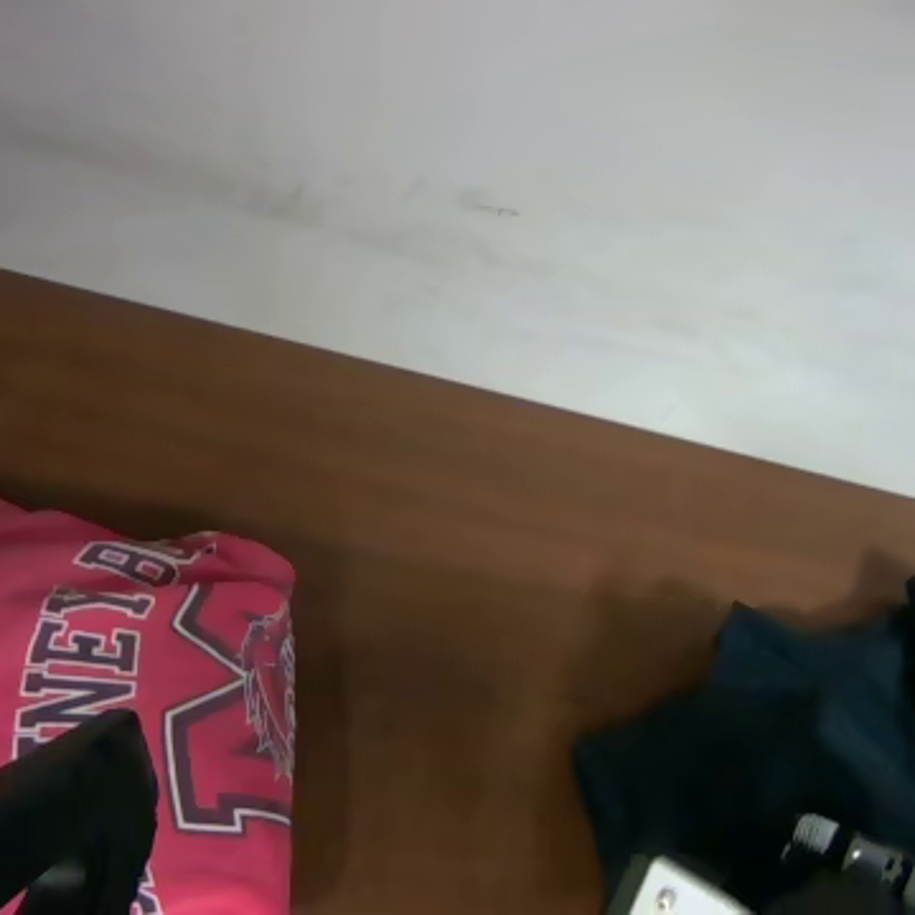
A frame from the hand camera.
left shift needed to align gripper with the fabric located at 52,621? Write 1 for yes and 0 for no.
1

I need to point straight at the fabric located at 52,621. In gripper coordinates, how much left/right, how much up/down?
22.9 centimeters to the left, then 15.6 centimeters down

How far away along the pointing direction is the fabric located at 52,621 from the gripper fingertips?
22.8 centimeters

